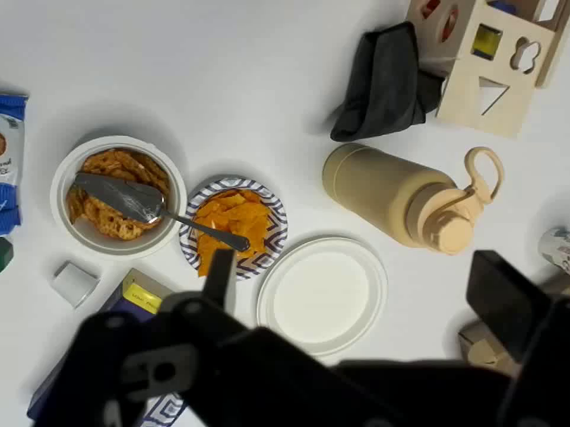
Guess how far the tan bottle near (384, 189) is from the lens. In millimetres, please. 489 mm
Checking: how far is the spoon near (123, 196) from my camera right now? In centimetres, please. 53.1 cm
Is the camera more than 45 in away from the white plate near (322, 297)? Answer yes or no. No
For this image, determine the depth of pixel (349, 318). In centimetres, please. 74.0 cm
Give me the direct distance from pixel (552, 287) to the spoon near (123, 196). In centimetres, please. 78.4 cm
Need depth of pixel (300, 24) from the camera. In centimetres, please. 57.8 cm
